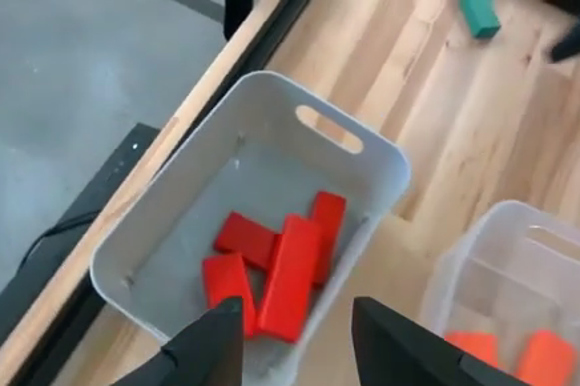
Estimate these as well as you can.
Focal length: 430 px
closer_to_gripper the white bin at x=253, y=165 vs the orange-red block at x=224, y=268	The orange-red block.
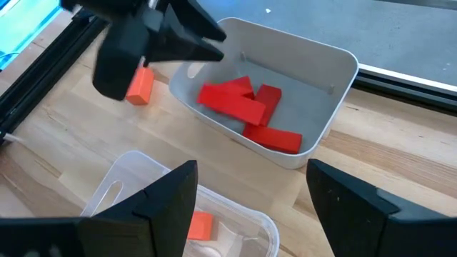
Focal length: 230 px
closer_to_gripper the red block at x=280, y=140 vs the orange-red block at x=268, y=93	The red block.
